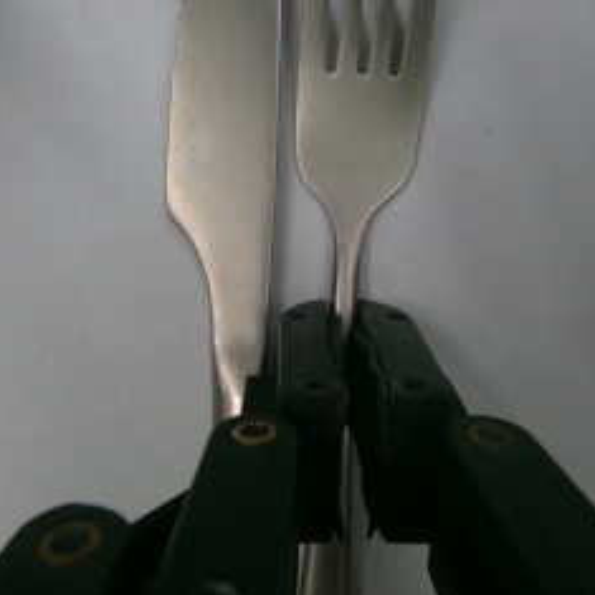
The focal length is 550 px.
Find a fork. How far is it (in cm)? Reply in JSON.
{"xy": [363, 82], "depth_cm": 10.2}
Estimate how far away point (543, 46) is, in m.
0.102
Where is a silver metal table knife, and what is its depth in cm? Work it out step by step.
Position in the image: (224, 87)
Opposite edges: (168, 208), (272, 212)
Apparent size = sqrt((272 - 168)^2 + (212 - 208)^2) = 104 px
Physical size ≈ 2.0 cm
Depth = focal length * physical size / apparent size = 550 * 2.0 / 104 = 10.6 cm
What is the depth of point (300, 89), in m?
0.104
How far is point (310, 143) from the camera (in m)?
0.105
